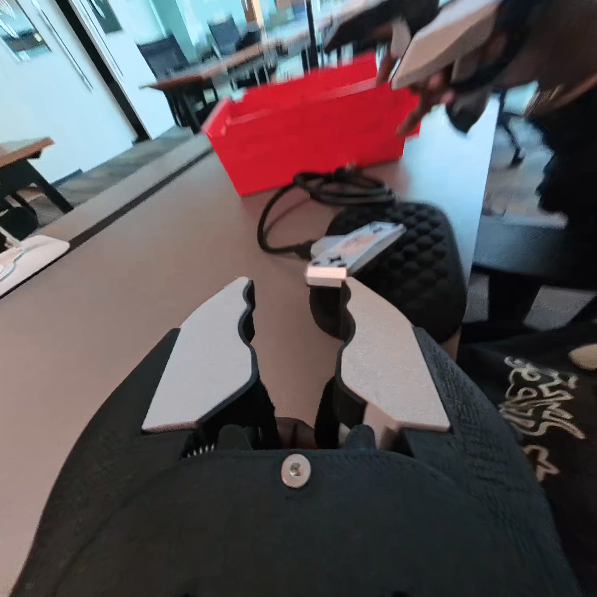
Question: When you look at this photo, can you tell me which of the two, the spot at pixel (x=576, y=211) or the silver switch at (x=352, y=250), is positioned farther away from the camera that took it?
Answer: the spot at pixel (x=576, y=211)

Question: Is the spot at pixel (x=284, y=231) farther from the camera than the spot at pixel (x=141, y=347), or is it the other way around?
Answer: the spot at pixel (x=284, y=231)

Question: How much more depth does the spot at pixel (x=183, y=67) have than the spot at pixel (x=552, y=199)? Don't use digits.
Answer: one hundred ninety-one centimetres

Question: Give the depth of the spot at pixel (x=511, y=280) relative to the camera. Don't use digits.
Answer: twenty-nine centimetres

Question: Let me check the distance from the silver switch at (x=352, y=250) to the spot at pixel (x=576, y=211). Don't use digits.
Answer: twenty-six centimetres

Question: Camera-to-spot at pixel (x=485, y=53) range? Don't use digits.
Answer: sixteen centimetres

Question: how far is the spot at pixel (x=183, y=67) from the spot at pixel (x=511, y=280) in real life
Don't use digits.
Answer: three hundred two centimetres

